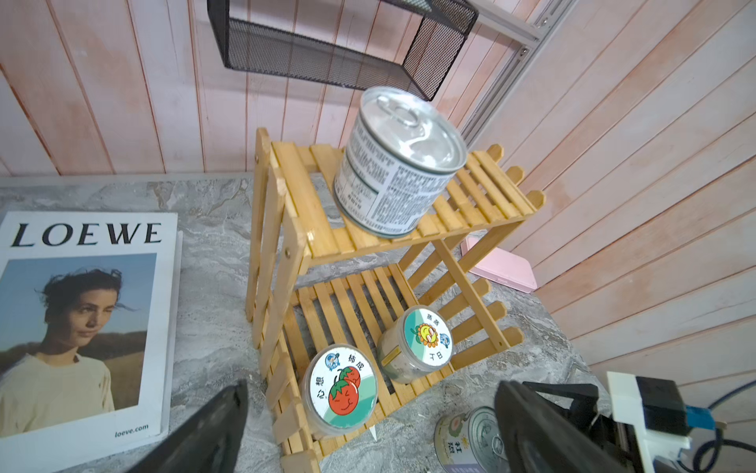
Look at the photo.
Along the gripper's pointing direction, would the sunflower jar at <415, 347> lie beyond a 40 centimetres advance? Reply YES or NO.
NO

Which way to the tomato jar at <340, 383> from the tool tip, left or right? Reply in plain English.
The tomato jar at <340, 383> lies to the gripper's left.

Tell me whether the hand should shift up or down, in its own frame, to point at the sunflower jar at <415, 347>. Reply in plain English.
In the gripper frame, pointing straight at the sunflower jar at <415, 347> requires the gripper to move down.

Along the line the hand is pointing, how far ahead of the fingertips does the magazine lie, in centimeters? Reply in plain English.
Only counting the approach direction, the magazine is forward of the fingertip plane by 20.7 centimetres.

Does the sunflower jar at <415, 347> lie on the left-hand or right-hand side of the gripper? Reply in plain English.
With respect to the fingers, the sunflower jar at <415, 347> is located on the right.

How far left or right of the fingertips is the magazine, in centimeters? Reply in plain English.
The left/right gap between the gripper fingers and the magazine measures 33.6 centimetres left.

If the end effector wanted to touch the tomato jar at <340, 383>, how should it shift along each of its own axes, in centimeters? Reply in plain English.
Measured from the fingertips in the tool frame, the tomato jar at <340, 383> lies 3.4 centimetres left, 16.9 centimetres down and 12.9 centimetres forward.

